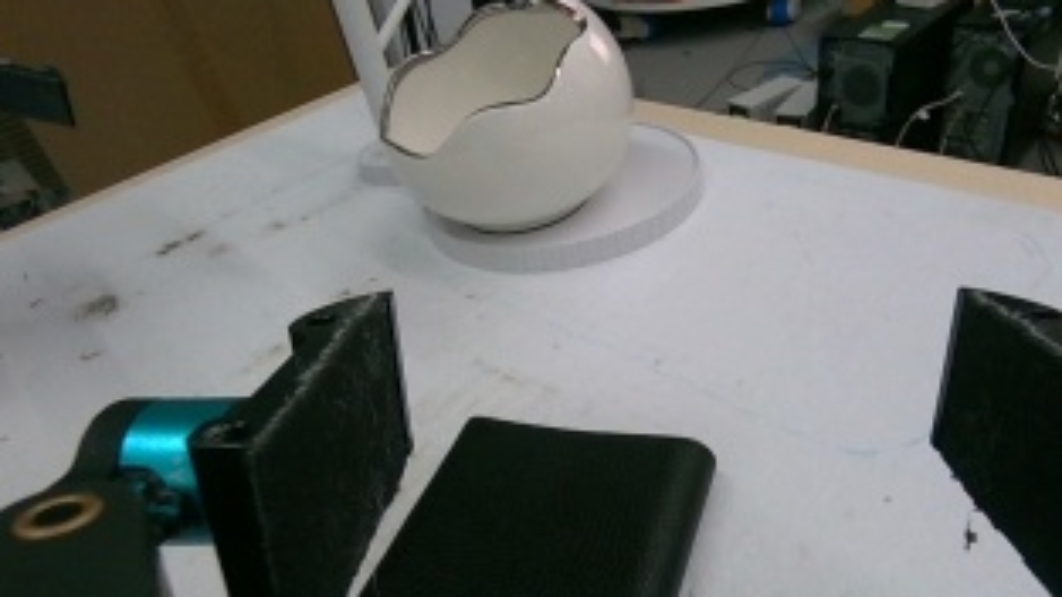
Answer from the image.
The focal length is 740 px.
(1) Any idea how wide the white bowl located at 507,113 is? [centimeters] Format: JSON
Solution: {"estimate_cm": 12.4}
